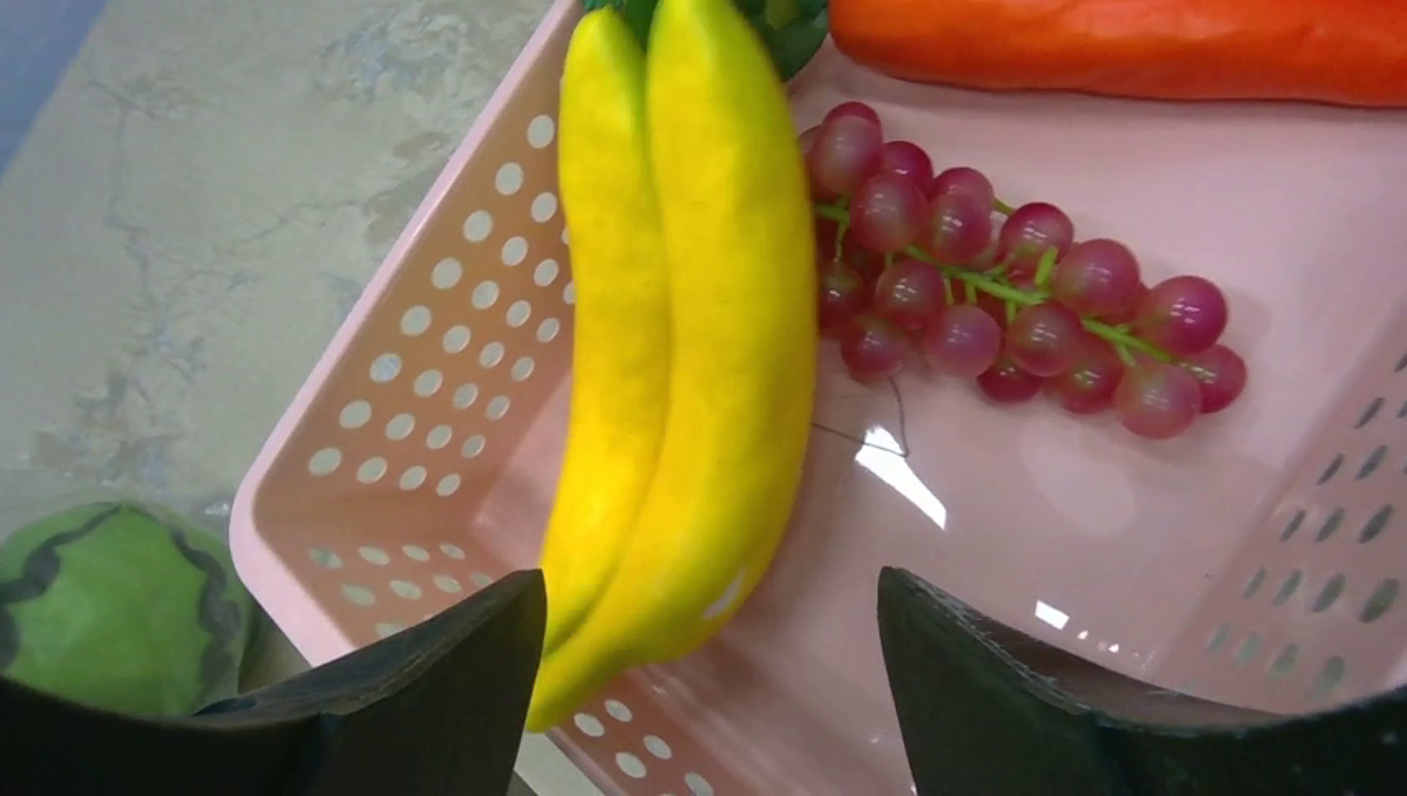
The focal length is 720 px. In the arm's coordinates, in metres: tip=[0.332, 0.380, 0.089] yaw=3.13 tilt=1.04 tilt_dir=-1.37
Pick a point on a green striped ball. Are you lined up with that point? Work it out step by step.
Green striped ball: pixel (116, 606)
Where the gripper would land if lowered straight down: (720, 585)
Error right in the picture ≈ -0.196 m
Error up in the picture ≈ -0.002 m
Picture right, in the arm's axes = (cos(yaw), sin(yaw)) = (cos(3.13), sin(3.13)) = (-1.000, 0.012)
Picture up, in the arm's axes = (-sin(yaw), cos(yaw)) = (-0.012, -1.000)
Move = error right × picture right + error up × picture up = -0.196 × (-1.000, 0.012) + (-0.002) × (-0.012, -1.000) = (0.196, 0.000) m
Goal = tip + move = (0.332, 0.380) + (0.196, 0.000) = (0.528, 0.380) m
Length of the move = √(0.196² + 0.000²) = 0.196 m
Lined up (within 0.02 m)? 0.196 ≥ 0.02, so no
